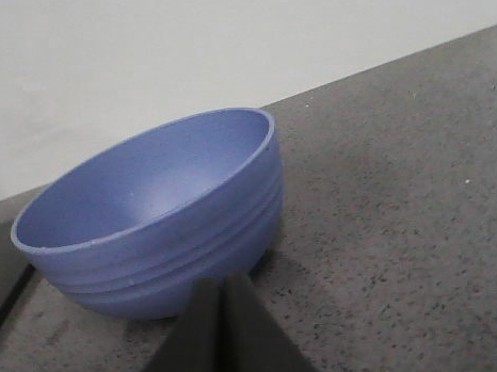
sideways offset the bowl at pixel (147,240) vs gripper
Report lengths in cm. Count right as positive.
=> -3.0
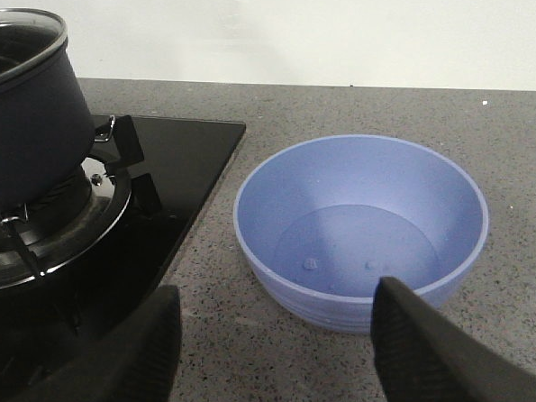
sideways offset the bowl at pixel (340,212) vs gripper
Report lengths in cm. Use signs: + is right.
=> 5.0
